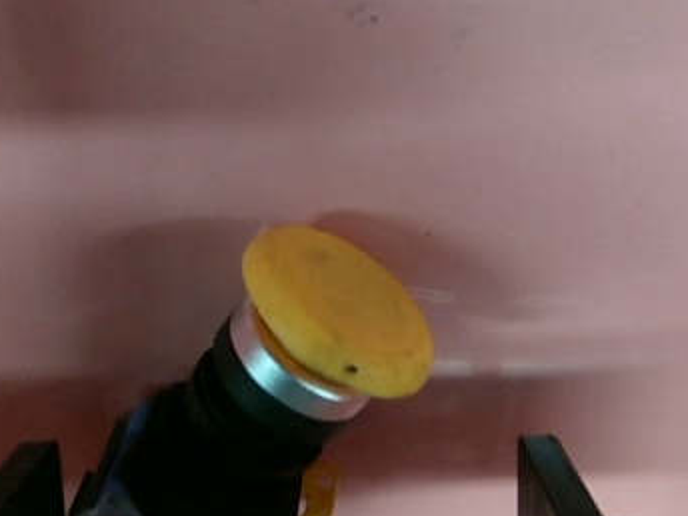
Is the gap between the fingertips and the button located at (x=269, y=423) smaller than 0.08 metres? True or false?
true
